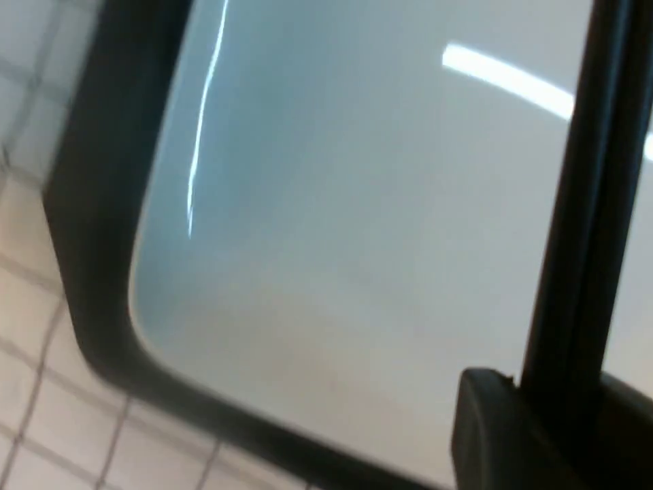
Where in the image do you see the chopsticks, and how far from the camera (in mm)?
[592,205], 106 mm

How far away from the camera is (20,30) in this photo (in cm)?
26.8

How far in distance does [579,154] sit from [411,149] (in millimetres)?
152

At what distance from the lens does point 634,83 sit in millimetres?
102

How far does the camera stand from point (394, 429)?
26.9cm

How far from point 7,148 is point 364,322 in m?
0.180

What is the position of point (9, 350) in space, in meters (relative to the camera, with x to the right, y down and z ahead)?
(-0.153, 0.051, 0.295)

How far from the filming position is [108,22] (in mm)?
241

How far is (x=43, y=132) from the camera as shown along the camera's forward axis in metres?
0.276

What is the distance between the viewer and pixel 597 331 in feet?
0.365

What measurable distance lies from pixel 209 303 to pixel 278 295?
31 millimetres

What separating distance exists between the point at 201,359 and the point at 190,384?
0.013 metres

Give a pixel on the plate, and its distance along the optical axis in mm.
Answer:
(369, 205), 261 mm

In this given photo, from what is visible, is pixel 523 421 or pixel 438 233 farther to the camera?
pixel 438 233

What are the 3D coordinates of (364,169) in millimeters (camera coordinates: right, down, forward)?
(16, -31, 259)

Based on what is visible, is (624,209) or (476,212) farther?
(476,212)

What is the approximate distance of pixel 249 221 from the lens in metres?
0.267

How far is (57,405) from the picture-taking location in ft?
0.969
